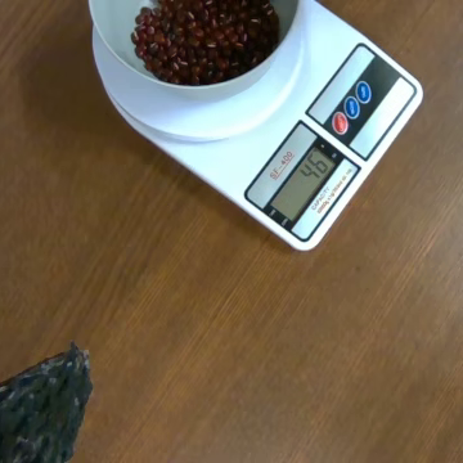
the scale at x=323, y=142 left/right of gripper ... right
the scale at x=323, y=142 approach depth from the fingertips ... 224 millimetres
